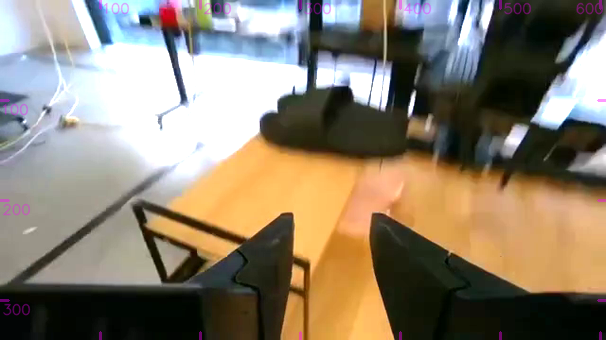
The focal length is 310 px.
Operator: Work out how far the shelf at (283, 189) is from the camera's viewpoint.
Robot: ~39 centimetres
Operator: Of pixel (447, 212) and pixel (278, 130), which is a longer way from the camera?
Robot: pixel (447, 212)
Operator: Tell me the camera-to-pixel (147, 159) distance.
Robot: ~236 centimetres
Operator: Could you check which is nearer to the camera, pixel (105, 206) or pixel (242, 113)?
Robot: pixel (105, 206)
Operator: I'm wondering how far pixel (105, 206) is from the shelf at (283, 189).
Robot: ~199 centimetres
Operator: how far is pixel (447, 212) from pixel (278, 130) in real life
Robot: ~34 centimetres
